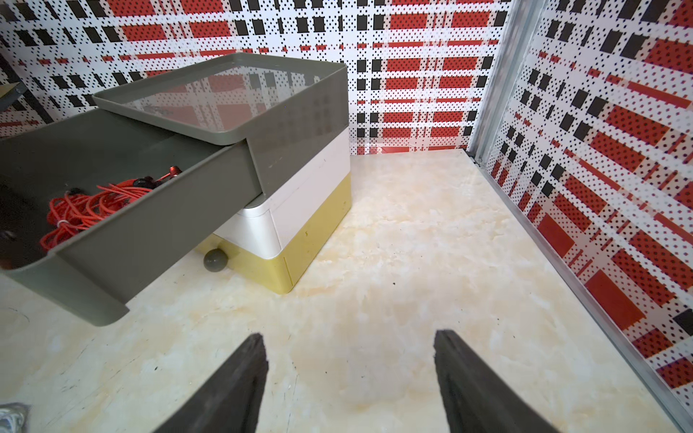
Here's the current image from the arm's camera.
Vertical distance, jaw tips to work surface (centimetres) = 20.0
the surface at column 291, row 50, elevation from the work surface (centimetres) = 21.3
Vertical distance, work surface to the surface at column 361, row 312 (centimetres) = 0.0
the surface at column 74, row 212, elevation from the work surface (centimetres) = 16.9
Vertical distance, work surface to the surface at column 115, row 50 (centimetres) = 22.4
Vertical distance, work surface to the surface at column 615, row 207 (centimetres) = 9.1
